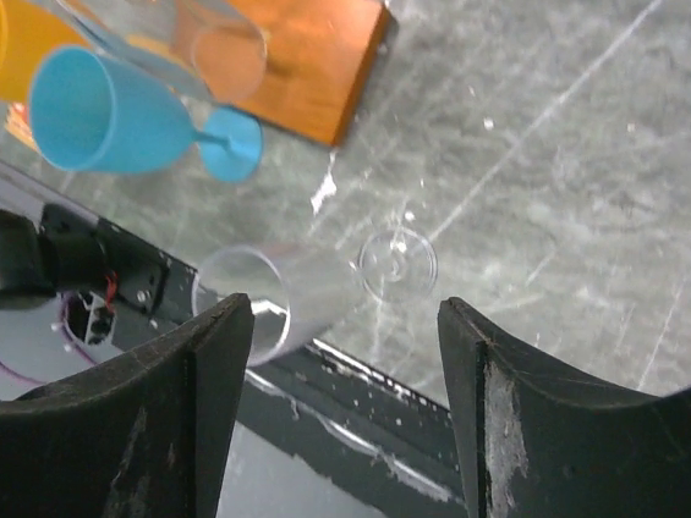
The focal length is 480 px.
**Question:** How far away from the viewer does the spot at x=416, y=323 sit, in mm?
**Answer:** 399 millimeters

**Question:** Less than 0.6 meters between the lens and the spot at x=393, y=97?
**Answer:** yes

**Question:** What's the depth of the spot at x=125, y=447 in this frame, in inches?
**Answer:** 3 inches

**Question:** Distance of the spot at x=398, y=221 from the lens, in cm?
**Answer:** 40 centimeters

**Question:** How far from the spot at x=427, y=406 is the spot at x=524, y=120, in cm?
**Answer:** 24 centimeters

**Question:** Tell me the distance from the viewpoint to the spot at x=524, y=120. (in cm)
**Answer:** 35 centimeters

